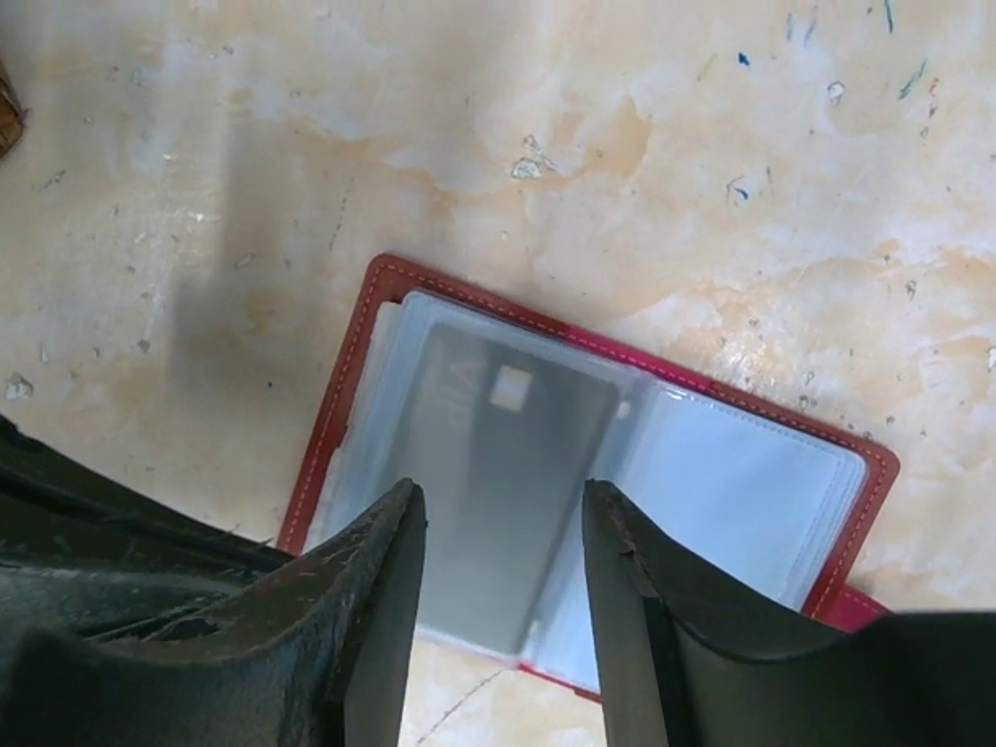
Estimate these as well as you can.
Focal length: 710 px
> Operator check: the red card holder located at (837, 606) left or right of TCP? Answer in JSON.
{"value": "right"}
